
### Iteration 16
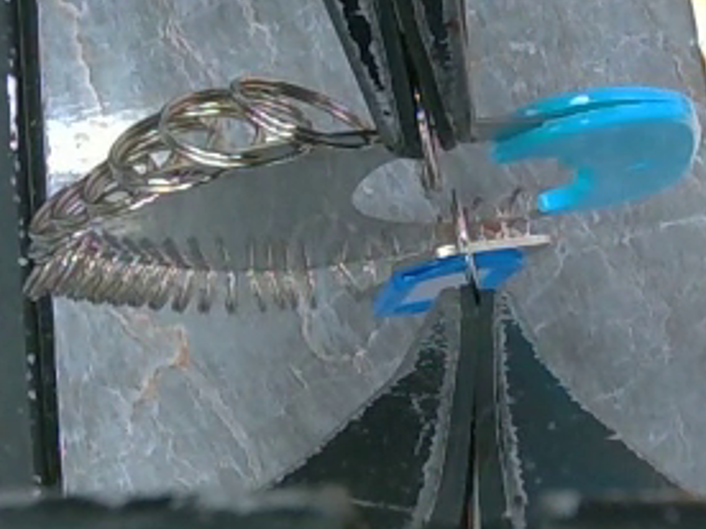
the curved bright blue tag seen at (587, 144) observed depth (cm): 15.7
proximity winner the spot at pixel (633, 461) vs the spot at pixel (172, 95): spot at pixel (633, 461)
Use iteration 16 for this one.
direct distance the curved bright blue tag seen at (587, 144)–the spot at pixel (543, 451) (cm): 7.9

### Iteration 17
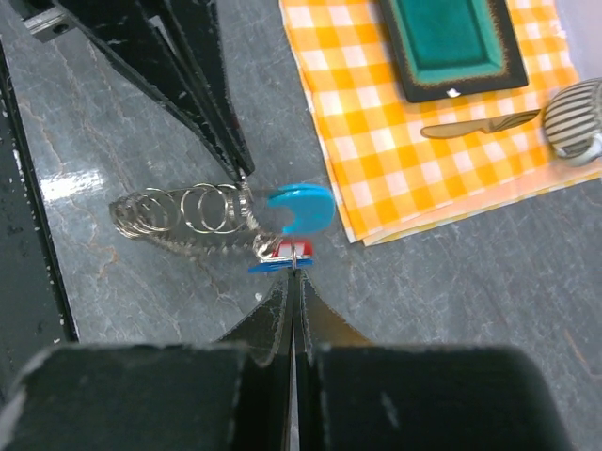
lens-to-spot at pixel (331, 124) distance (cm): 38.4

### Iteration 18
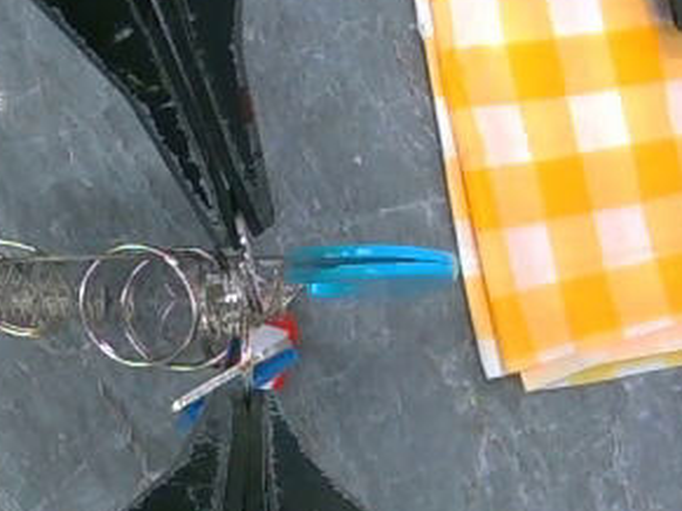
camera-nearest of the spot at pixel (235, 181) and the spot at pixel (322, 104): spot at pixel (235, 181)
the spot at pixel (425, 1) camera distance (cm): 38.3
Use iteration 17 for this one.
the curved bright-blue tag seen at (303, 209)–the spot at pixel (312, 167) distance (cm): 18.1

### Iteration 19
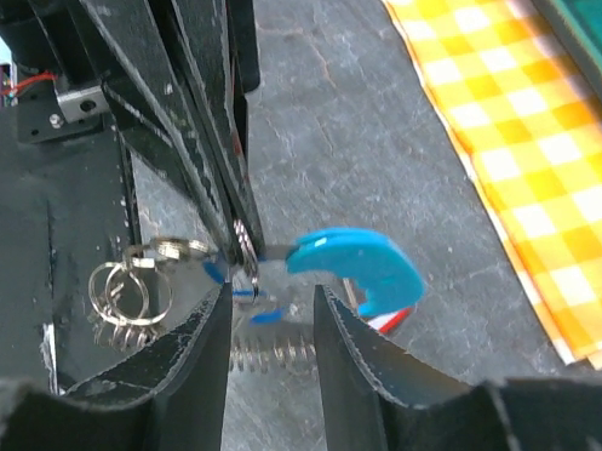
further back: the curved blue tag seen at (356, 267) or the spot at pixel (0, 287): spot at pixel (0, 287)
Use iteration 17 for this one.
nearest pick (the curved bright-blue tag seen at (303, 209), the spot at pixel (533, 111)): curved bright-blue tag seen at (303, 209)

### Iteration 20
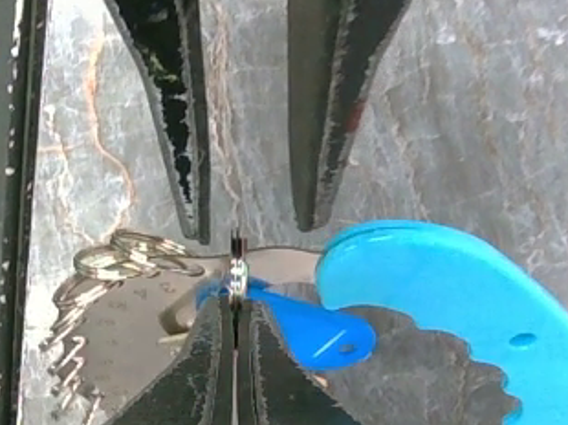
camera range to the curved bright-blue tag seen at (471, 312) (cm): 16.5
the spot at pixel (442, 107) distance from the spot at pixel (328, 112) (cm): 15.4
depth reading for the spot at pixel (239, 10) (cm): 24.7
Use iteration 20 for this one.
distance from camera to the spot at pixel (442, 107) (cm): 25.8
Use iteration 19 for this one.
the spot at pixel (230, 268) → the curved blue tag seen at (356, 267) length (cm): 4.7
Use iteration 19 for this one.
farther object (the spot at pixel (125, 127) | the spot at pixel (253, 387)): spot at pixel (253, 387)
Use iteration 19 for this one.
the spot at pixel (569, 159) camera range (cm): 36.9
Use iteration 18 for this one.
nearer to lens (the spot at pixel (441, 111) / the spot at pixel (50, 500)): spot at pixel (50, 500)
